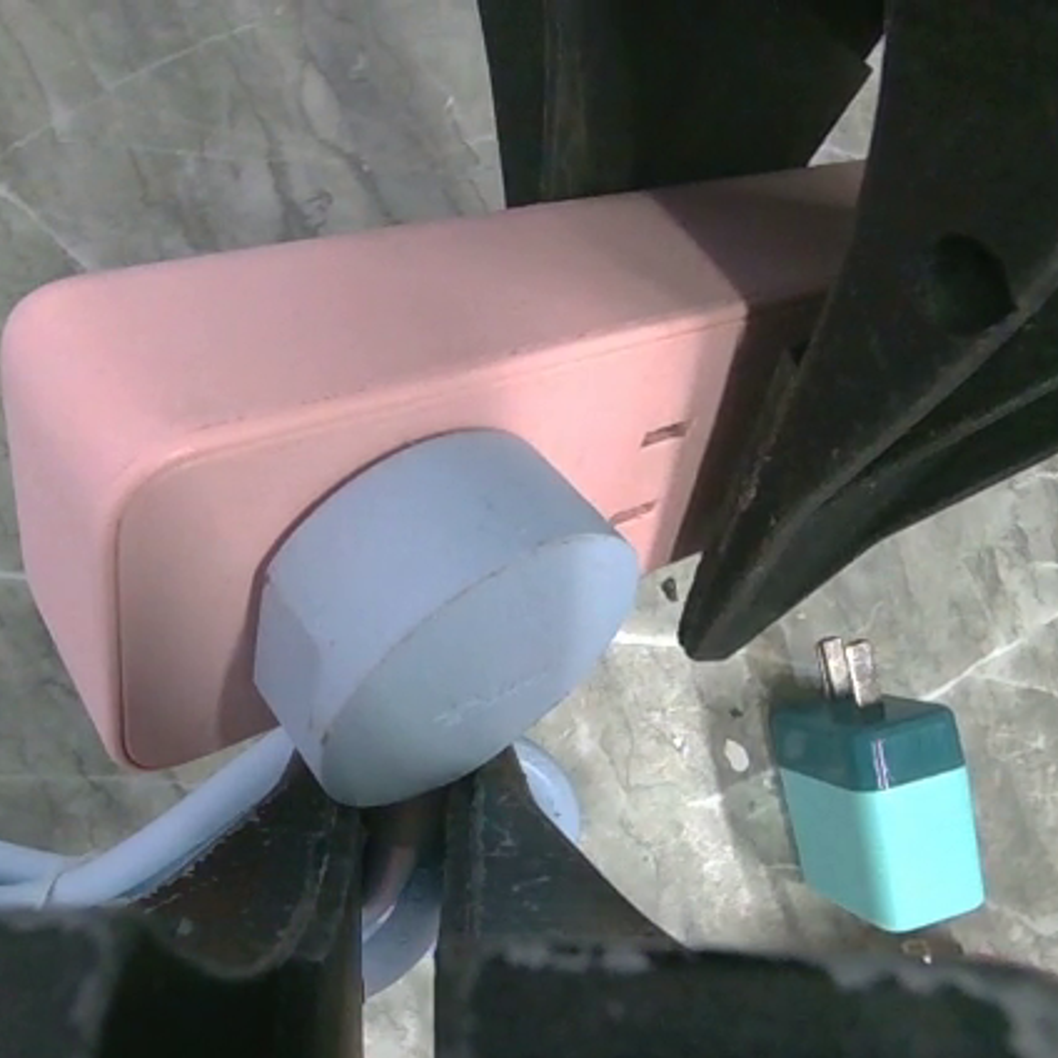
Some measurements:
Query: In a depth map from this camera where larger values mean farther, would the teal adapter have a larger value than the pink socket strip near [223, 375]?
Result: yes
Query: Reading the image from its left edge, does the teal adapter come later than the pink socket strip?
Result: yes
Query: Picture this frame reflected across its vertical center line. On which side of the pink socket strip, right or left, does the teal adapter land?
Result: left
Query: Stretching a string straight from the camera to each, which of the teal adapter or the pink socket strip needs less string?
Result: the pink socket strip
